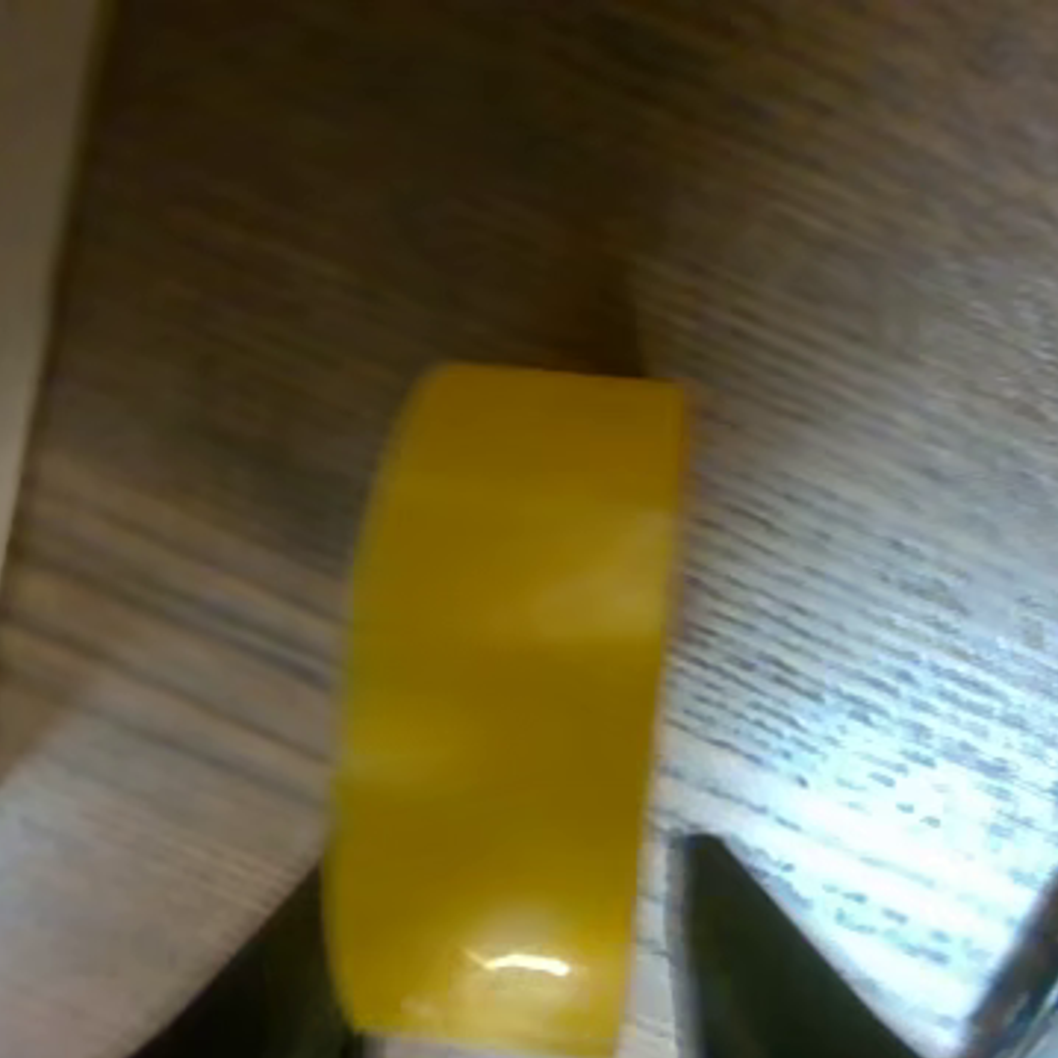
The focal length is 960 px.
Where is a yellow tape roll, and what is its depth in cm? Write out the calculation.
Pixel: (514, 579)
Endpoints: (345, 688), (652, 723)
Size in pixels = √((652 − 345)² + (723 − 688)²) = 309 px
Physical size ≈ 2.1 cm
Distance = focal length × physical size / size in pixels = 960 × 2.1 / 309 = 6.5 cm
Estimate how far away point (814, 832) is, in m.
0.119
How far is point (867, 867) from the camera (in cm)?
12.0
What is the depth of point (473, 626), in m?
0.064
